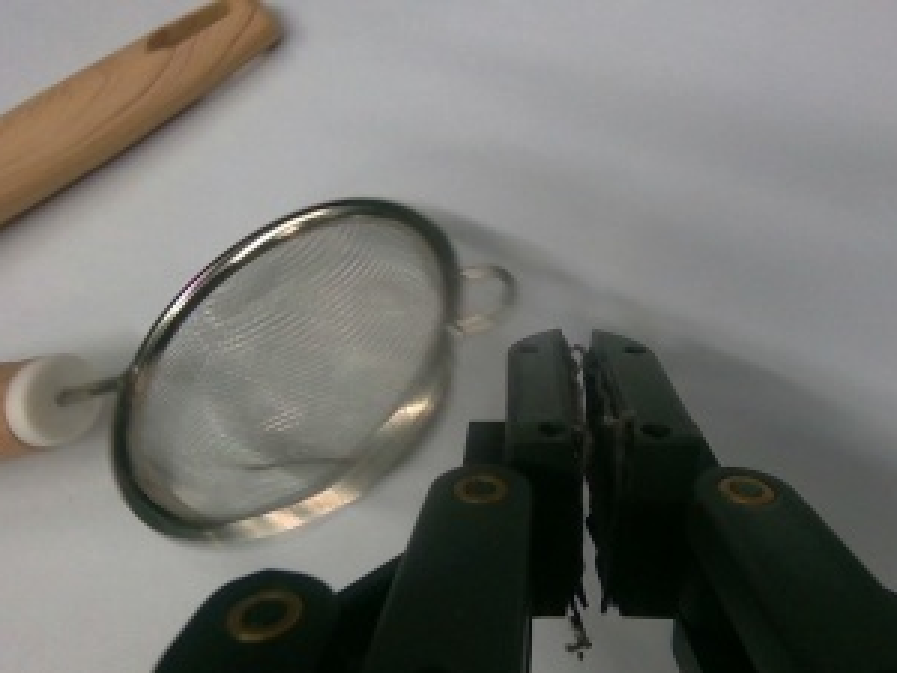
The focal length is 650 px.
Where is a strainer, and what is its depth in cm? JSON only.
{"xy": [285, 381], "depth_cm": 13.9}
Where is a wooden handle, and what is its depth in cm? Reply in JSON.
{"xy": [34, 151], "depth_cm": 15.7}
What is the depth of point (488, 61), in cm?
15.5
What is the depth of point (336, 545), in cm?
13.3
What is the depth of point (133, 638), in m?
0.137
